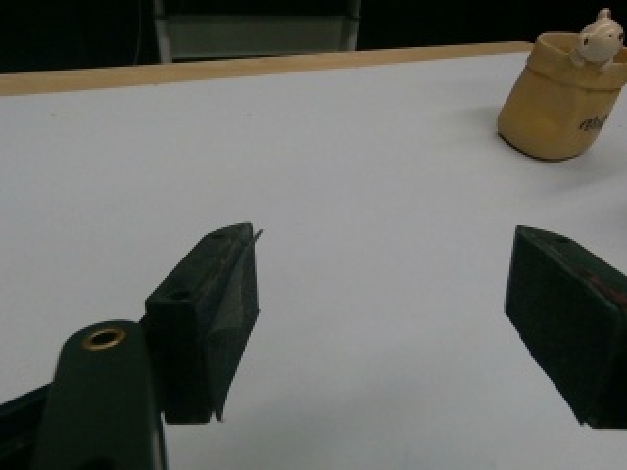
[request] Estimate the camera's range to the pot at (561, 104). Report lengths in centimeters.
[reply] Roughly 29.8 centimeters from the viewpoint.
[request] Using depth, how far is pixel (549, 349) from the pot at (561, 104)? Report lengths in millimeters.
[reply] About 280 millimeters apart.
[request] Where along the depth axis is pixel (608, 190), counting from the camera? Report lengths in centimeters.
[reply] I'd say 30.3 centimeters.
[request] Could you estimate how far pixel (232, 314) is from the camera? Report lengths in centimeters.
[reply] Somewhere near 8.2 centimeters.
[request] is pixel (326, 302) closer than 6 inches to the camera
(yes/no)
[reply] No
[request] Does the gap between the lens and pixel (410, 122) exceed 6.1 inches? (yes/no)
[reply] Yes
